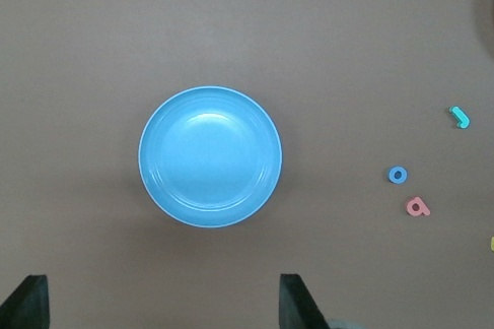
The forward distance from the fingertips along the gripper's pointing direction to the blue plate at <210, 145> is 39.5 centimetres.
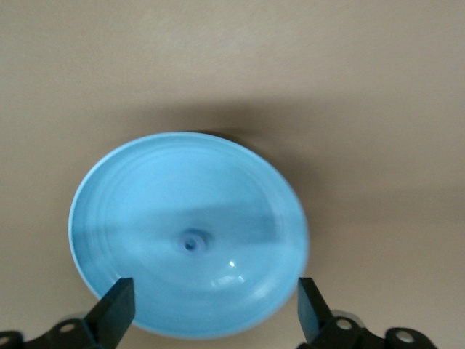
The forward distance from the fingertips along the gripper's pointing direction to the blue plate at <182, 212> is 8.1 centimetres.
